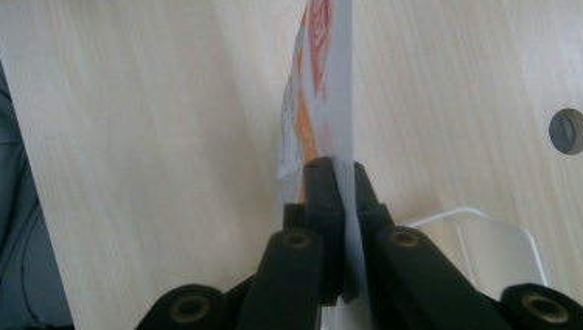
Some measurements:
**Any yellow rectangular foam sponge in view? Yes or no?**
No

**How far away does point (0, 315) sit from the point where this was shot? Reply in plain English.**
371 mm from the camera.

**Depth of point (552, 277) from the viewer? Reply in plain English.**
Approximately 337 mm.

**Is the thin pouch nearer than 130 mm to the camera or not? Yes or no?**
Yes

